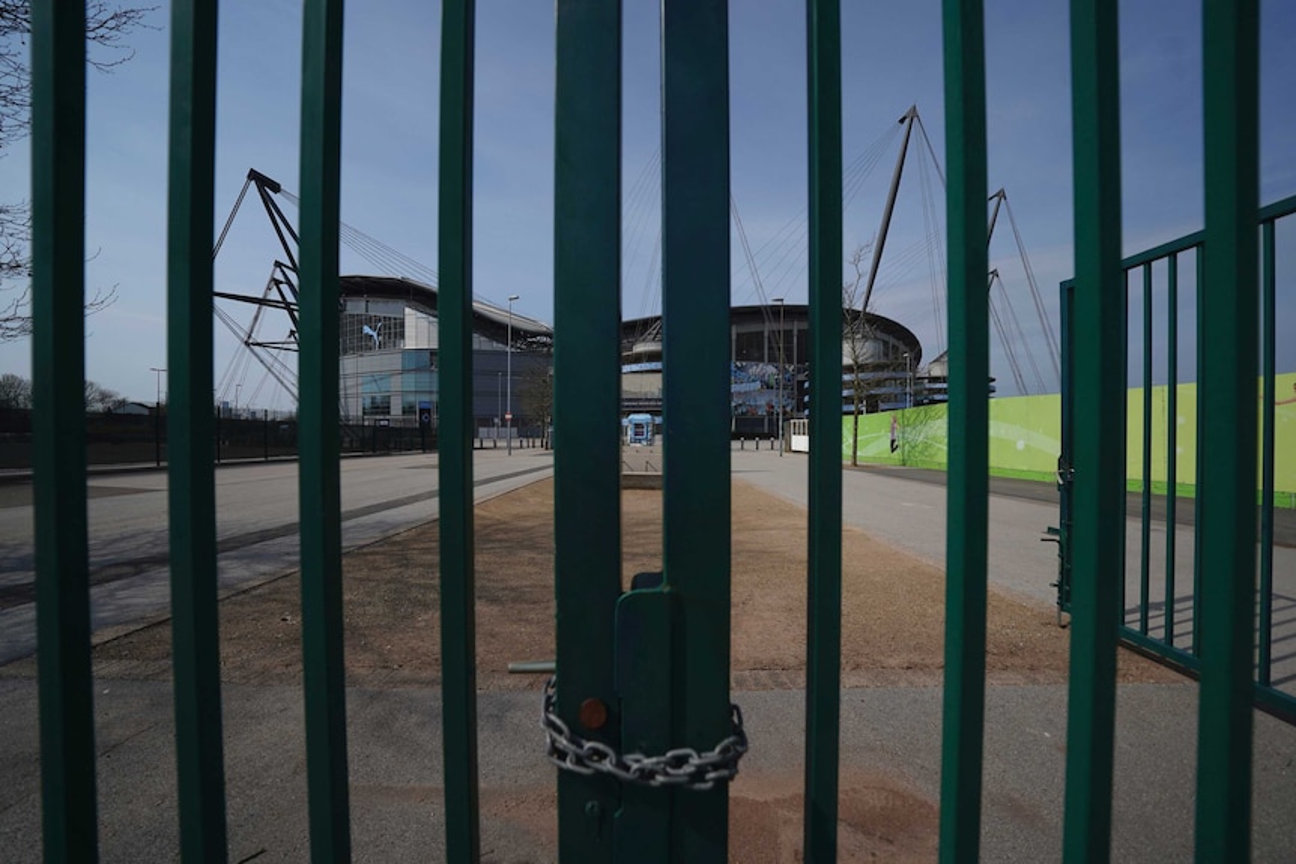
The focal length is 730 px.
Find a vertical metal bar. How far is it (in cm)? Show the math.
Position in the image: (1266, 450)
Edge pixels: (1266, 684), (1271, 220)
Size in the image = √((1271 - 1266)² + (684 - 220)²) = 464 px
True size ≈ 204.7 cm
Distance from the camera = focal length × true size / size in the image = 730 × 204.7 / 464 = 322.0 cm
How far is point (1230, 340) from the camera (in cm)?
146.2
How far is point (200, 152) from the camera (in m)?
1.567
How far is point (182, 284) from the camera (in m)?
1.553
